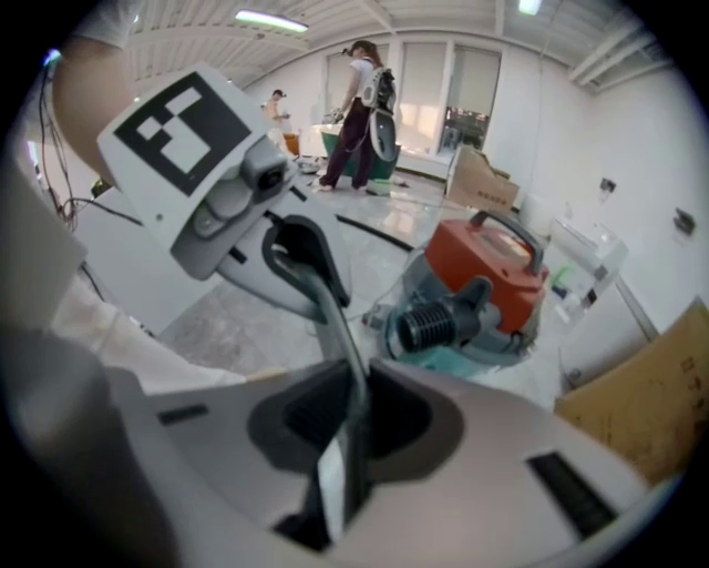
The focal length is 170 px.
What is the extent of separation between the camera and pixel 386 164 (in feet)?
6.610

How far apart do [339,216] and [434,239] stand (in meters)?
1.035

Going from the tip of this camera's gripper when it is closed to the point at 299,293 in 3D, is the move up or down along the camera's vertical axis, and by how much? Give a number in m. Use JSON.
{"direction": "up", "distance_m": 0.042}

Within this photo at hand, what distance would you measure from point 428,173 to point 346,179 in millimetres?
1693

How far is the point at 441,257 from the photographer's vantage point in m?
0.232

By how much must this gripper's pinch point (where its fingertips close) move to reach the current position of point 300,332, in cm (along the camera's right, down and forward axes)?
(-19.7, 13.7, 45.7)

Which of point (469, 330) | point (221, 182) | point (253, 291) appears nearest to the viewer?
point (221, 182)

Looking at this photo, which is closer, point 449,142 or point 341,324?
point 341,324

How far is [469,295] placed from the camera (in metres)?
0.174

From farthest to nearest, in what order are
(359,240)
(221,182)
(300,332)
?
(359,240) > (300,332) > (221,182)

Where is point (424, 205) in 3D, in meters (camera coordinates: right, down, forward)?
(0.683, -0.748, 1.557)

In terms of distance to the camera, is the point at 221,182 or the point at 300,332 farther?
the point at 300,332

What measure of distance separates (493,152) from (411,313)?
3514 millimetres

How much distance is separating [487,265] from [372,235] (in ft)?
3.010

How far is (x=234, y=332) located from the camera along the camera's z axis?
1.746 feet

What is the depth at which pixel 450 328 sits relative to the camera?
16.5 cm

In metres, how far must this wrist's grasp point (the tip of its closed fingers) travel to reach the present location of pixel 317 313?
0.045

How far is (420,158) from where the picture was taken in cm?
261.2

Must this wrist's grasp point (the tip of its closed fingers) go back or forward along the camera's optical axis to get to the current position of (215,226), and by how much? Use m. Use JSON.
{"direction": "back", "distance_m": 0.028}

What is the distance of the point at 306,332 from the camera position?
1.860 feet

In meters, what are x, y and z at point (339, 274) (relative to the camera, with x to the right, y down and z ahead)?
(-0.016, -0.004, 0.146)

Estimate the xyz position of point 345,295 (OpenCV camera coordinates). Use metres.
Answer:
(-0.012, 0.015, 0.150)

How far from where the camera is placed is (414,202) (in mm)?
1608

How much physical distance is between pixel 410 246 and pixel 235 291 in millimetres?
942

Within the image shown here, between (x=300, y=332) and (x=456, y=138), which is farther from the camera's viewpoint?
(x=456, y=138)

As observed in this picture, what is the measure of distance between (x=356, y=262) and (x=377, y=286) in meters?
0.187

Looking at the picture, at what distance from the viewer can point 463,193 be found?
1660mm
